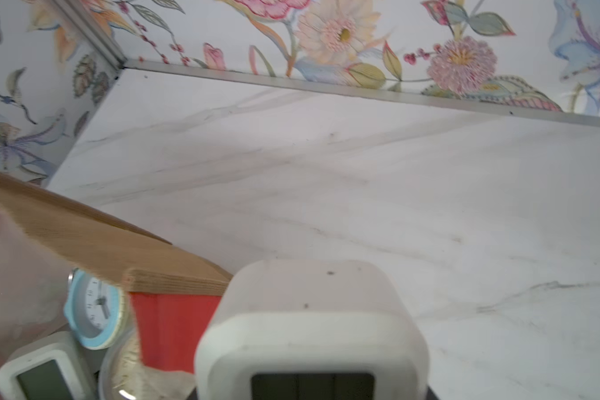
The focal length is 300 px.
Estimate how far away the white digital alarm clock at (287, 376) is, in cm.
6.8
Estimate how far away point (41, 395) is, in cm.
26.3
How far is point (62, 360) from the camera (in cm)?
26.7
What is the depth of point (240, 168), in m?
0.481
